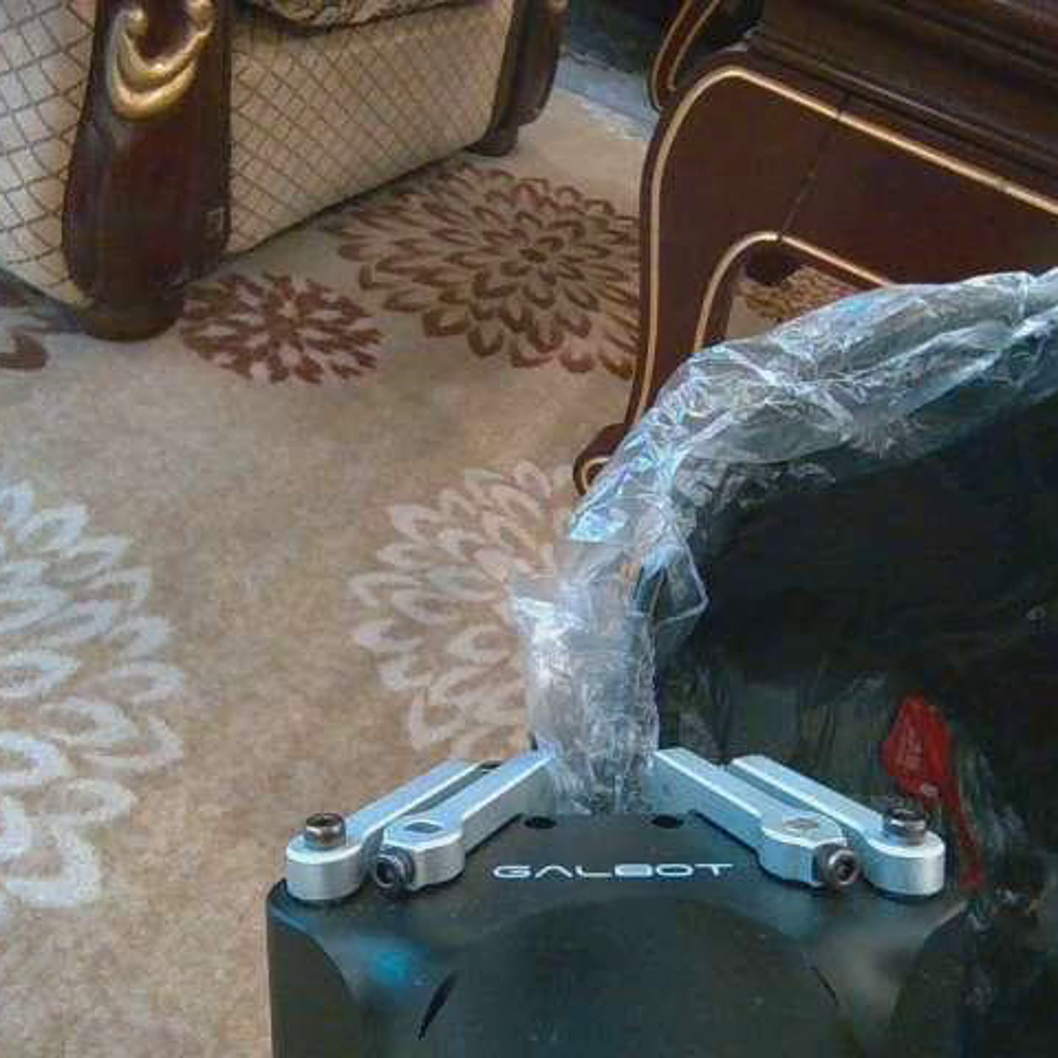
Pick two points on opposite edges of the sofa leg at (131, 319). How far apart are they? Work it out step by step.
True size ≈ 9.6 cm
Edges: (85, 328), (182, 310)
Apparent size = √((182 - 85)² + (328 - 310)²) = 99 px
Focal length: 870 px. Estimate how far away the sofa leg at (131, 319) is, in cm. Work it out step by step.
Distance = focal length × true size / apparent size = 870 × 9.6 / 99 = 84.4 cm
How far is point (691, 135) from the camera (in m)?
0.65
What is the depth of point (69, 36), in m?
0.66
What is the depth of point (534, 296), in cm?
115.4
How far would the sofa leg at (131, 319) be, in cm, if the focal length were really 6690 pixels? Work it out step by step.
Distance = focal length × true size / apparent size = 6690 × 9.6 / 99 = 648.7 cm
